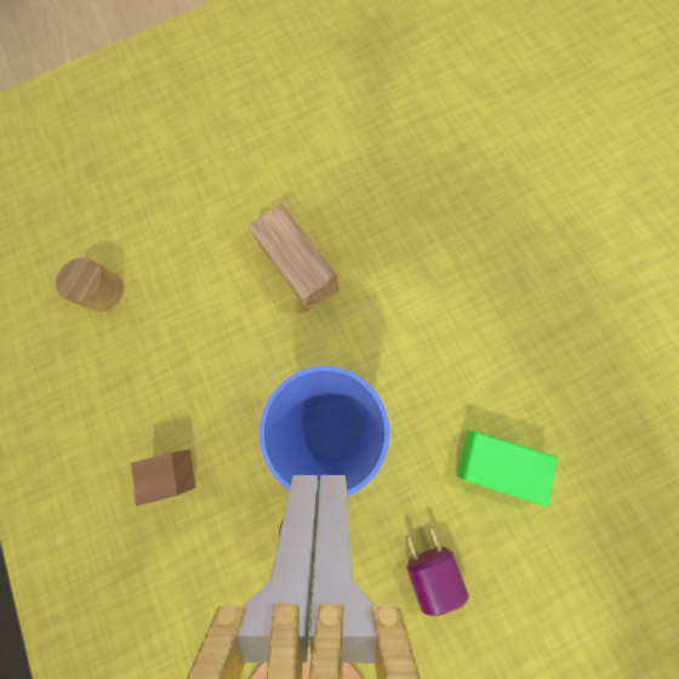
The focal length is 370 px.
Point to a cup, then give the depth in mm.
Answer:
(325, 428), 316 mm

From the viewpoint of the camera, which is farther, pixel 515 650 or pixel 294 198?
pixel 294 198

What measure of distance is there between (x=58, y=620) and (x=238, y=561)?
0.501 ft

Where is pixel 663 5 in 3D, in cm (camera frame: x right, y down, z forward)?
(34.7, -35.7, 39.4)

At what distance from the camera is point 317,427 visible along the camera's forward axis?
1.038 ft

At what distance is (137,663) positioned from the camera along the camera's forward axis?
0.289 metres

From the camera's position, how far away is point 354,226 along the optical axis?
0.359 metres

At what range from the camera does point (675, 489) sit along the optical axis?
0.294 meters

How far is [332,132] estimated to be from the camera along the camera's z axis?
15.10 inches

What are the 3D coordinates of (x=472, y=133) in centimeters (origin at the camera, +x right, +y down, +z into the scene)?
(13.5, -20.9, 37.4)

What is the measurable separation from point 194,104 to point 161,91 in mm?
44

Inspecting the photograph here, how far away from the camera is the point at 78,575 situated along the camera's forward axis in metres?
0.306

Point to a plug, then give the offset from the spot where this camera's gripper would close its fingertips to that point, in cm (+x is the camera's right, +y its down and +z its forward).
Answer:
(435, 578), offset (7.8, 11.6, 12.4)

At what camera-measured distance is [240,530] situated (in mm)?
306

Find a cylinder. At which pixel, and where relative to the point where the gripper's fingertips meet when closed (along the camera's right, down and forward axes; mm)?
[89, 285], offset (-214, -105, 183)

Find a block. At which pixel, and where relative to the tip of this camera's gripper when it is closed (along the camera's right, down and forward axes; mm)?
[507, 468], offset (136, 41, 138)

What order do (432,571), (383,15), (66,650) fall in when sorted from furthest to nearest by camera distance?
(383,15) → (66,650) → (432,571)

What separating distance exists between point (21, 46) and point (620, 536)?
83.39 inches

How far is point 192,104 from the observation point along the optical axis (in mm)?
401

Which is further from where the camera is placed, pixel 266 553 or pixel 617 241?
pixel 617 241

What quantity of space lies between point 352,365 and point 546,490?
0.583ft
